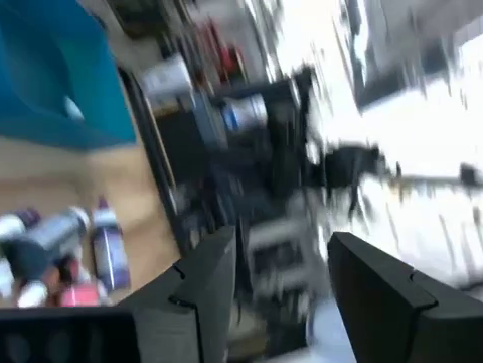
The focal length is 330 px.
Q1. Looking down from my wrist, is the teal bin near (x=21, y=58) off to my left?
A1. yes

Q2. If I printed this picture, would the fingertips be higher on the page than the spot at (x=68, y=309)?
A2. Yes.

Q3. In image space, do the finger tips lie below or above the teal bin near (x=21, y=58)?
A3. Below.

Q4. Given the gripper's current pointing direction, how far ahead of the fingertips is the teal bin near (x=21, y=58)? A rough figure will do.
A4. 30cm.

